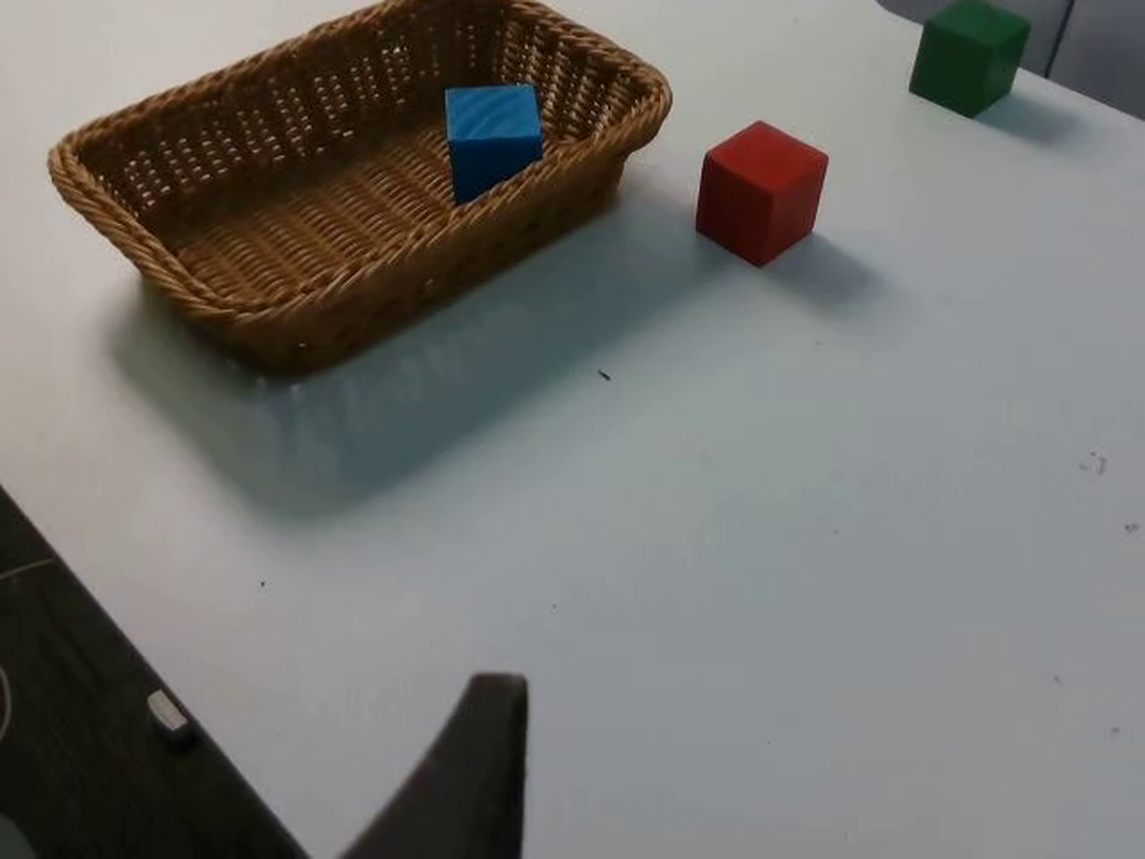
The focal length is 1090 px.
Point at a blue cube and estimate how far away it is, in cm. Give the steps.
Location: (492, 142)
Edge pixels: (449, 146), (543, 137)
Size in pixels = √((543 - 449)² + (146 - 137)²) = 94 px
Actual size ≈ 5.0 cm
Depth = focal length × actual size / size in pixels = 1090 × 5.0 / 94 = 58.0 cm
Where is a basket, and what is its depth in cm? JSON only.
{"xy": [449, 222], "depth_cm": 52.8}
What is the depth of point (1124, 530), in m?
0.492
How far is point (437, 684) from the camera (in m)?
0.433
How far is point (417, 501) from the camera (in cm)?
49.4
